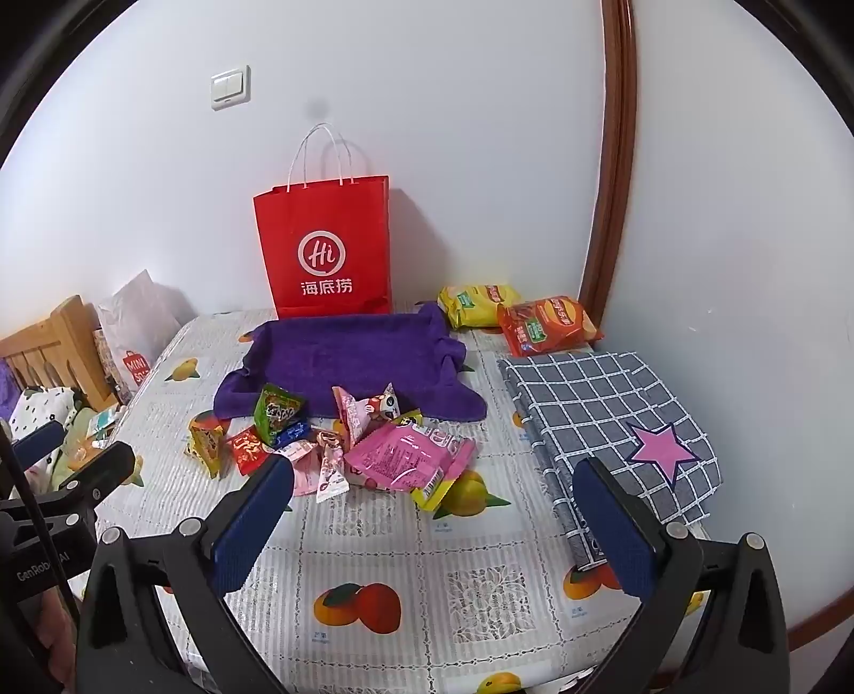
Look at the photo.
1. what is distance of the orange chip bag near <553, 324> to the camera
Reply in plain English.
It's roughly 22.0 inches from the lens.
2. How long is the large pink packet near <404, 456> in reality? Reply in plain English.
Around 4.7 inches, longest side.
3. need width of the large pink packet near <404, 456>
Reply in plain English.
Around 3.0 inches across.
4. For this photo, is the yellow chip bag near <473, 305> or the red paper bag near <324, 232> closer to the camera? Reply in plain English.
The red paper bag sits closer.
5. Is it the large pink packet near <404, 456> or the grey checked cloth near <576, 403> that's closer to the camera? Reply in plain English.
Should be the large pink packet.
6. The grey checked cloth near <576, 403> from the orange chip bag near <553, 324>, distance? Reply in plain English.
Somewhere around 7.2 inches.
